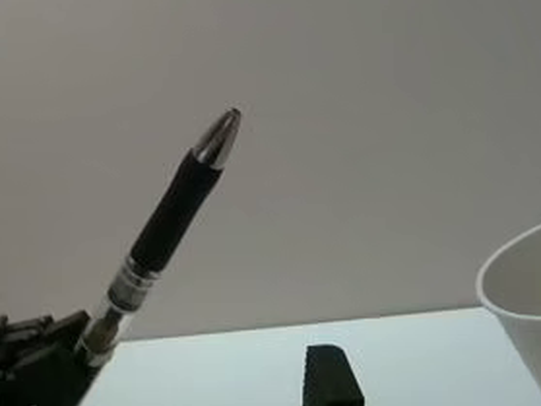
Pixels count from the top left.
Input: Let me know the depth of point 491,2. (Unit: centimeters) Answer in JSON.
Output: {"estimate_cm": 46.4}
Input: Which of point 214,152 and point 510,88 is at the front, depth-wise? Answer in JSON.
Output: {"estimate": "point 214,152"}
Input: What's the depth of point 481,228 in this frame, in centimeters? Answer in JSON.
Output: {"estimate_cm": 54.5}
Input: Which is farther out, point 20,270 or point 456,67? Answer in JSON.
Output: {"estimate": "point 20,270"}
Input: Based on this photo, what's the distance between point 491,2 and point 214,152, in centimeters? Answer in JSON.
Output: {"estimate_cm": 31.2}
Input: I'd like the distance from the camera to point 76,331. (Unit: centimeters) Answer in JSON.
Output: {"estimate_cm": 25.2}
